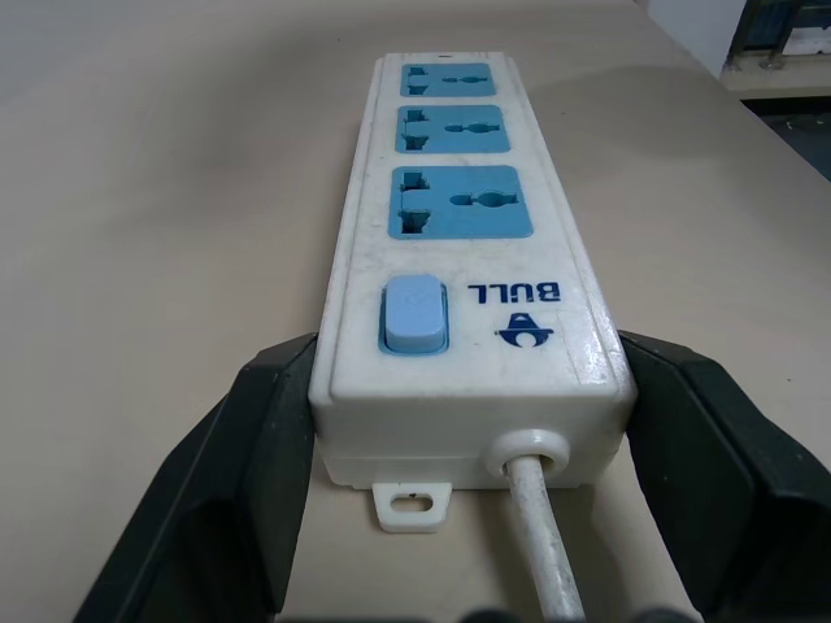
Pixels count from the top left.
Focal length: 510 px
For a two-finger grasp, how wide is the blue switch (millimeters)?
Answer: 12 millimetres.
The blue switch is how far from the camera?
[A] 167 millimetres [B] 304 millimetres [C] 50 millimetres [D] 91 millimetres
Answer: D
